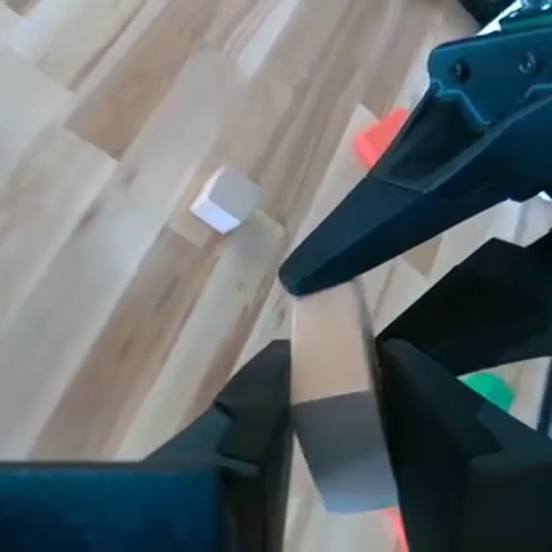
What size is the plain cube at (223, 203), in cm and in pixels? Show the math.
Actual size ≈ 4.1 cm
Opposite edges: (209, 226), (243, 175)
Size in the image = sqrt((243 - 209)^2 + (226 - 175)^2) = 61 px
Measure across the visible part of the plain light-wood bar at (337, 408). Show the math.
Actual size ≈ 4.7 cm
Opposite edges: (319, 292), (353, 512)
Size in the image = sqrt((353 - 319)^2 + (512 - 292)^2) = 223 px
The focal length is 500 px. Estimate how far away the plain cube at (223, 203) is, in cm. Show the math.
Depth = focal length * actual size / size in the image = 500 * 4.1 / 61 = 33.6 cm
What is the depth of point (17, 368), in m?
0.27
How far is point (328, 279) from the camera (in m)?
0.12
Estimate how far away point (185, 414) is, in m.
0.31
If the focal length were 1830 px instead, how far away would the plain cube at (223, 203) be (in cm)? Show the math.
Depth = focal length * actual size / size in the image = 1830 * 4.1 / 61 = 123.0 cm
